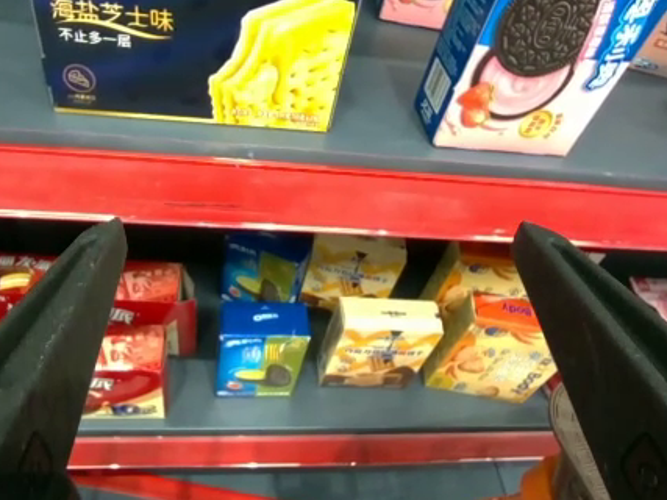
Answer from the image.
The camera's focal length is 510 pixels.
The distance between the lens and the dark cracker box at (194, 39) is 9.2 inches.
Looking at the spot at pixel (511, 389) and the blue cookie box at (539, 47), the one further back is the spot at pixel (511, 389).
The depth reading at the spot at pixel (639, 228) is 13.1 inches.
